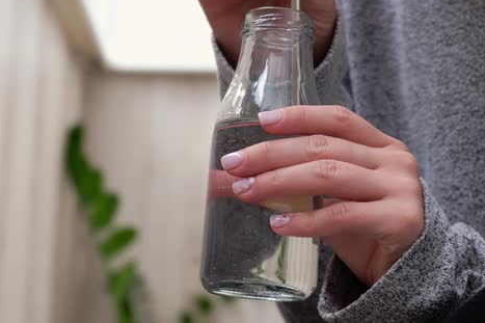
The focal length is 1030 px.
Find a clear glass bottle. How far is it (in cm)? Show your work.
Position in the image: (240, 128)
Opposite edges: (250, 296), (273, 7)
Size in pixels = sqrt((273 - 250)**2 + (296 - 7)**2) = 290 px
Physical size ~ 15.3 cm
Distance = focal length * physical size / size in pixels = 1030 * 15.3 / 290 = 54.3 cm
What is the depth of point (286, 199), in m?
0.520
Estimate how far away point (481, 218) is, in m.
0.746
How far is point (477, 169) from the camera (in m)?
0.751
